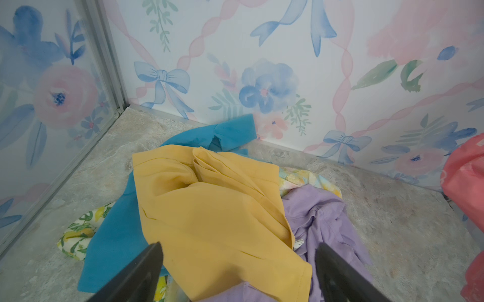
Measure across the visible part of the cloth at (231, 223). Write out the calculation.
Actual span ≈ 22.2 cm
Endpoints: (141, 222), (288, 224)
Apparent span = sqrt((288 - 141)^2 + (224 - 222)^2) = 147 px
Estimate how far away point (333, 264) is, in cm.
7.6
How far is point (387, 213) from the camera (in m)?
0.496
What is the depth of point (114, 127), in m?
0.426
